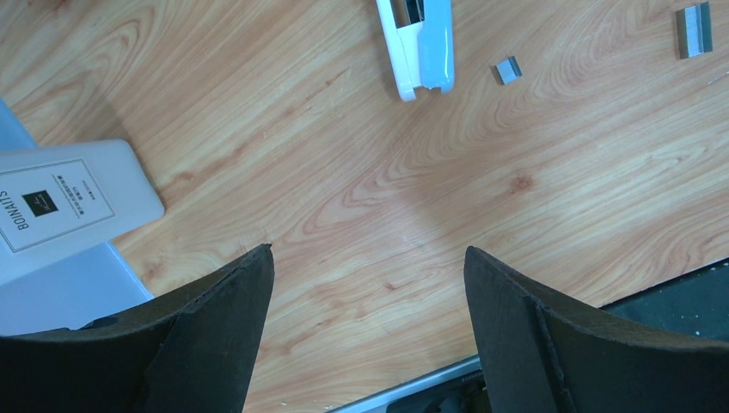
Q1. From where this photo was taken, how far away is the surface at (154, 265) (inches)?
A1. around 13.8 inches

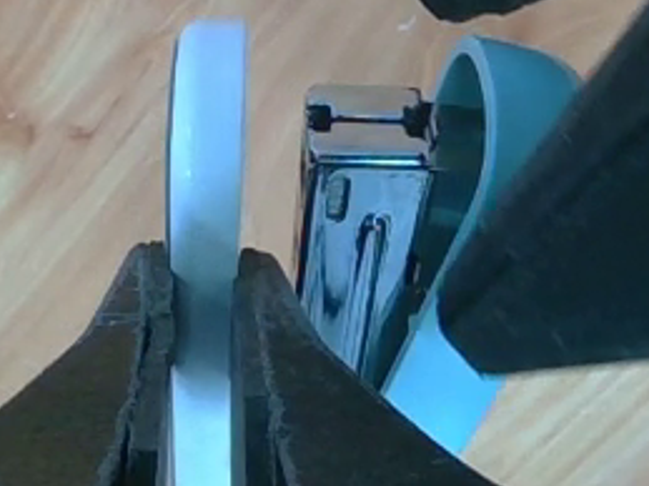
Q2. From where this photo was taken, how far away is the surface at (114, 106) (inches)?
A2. around 14.3 inches

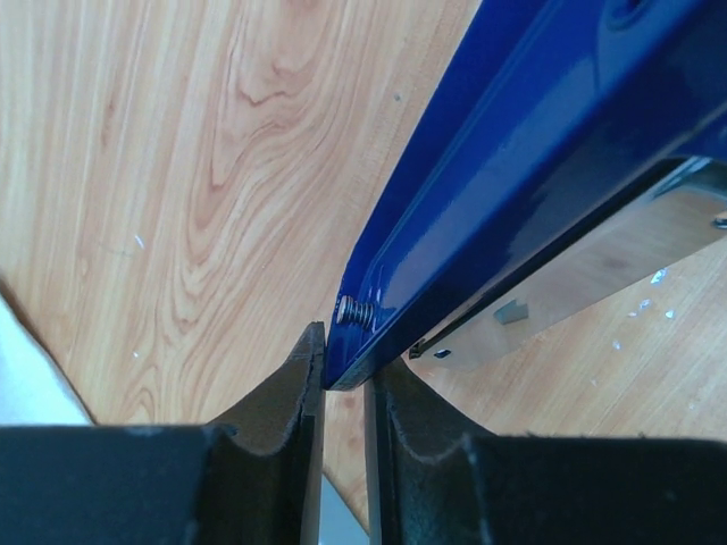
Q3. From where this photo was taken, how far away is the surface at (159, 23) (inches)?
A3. around 8.0 inches

